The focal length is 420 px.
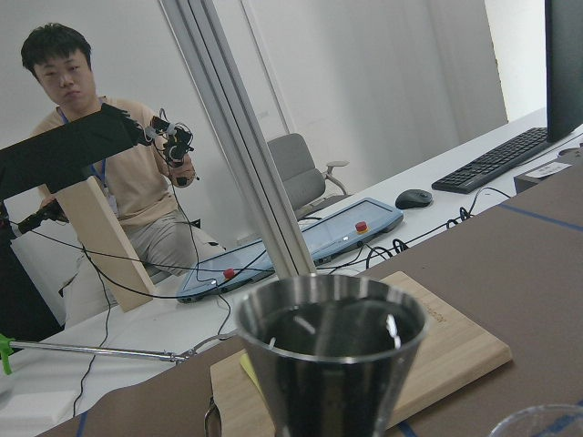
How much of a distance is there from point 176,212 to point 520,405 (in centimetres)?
150.1

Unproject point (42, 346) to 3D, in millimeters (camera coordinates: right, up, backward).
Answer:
(-634, -319, -1072)

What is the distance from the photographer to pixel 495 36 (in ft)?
7.034

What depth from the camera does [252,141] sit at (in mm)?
618

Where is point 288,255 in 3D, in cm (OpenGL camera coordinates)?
(-0.6, -5.5, -67.5)

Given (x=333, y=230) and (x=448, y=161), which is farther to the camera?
(x=448, y=161)

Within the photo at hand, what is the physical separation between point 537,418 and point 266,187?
49.9 centimetres

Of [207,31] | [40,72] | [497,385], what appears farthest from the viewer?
[40,72]

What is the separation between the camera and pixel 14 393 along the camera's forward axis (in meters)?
1.051

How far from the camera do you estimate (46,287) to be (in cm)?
237.4

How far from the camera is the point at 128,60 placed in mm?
2294

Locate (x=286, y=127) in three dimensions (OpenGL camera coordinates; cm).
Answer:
(-3.5, 58.7, -264.8)

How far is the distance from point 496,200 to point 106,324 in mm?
1115

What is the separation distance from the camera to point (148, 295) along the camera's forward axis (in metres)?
1.165

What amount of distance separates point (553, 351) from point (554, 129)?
2.026ft

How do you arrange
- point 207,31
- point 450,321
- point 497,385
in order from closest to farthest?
point 497,385 < point 450,321 < point 207,31

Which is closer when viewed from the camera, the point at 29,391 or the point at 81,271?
the point at 29,391

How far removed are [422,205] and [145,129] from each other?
81.1 centimetres

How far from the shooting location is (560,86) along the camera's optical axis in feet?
2.802

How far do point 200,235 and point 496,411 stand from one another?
1298 mm

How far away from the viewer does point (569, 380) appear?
409 mm

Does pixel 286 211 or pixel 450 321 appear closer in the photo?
pixel 450 321

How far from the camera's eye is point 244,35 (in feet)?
8.033
